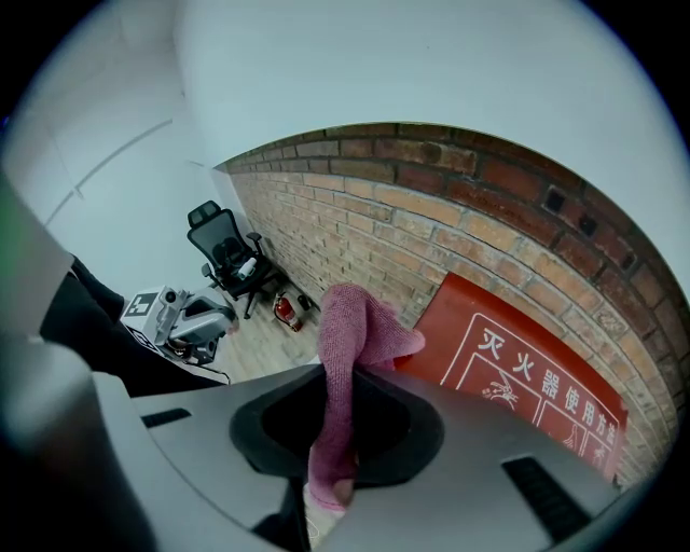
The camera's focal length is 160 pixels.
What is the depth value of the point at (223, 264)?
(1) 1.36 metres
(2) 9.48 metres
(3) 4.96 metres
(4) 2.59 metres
(1)
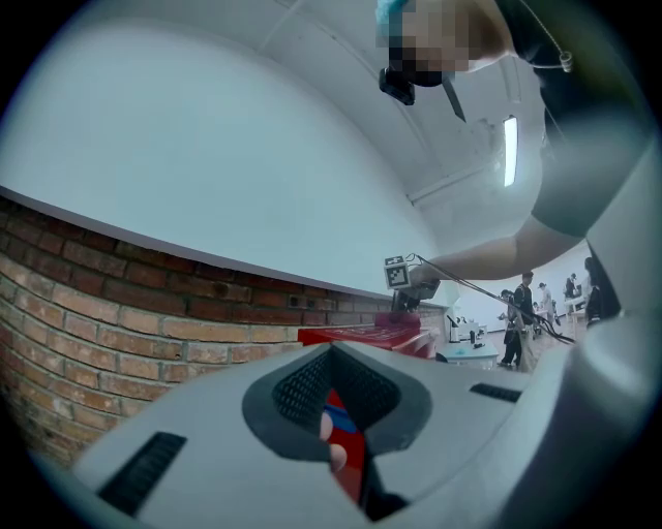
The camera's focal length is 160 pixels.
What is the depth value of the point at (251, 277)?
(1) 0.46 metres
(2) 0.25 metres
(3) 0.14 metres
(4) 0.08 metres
(1)
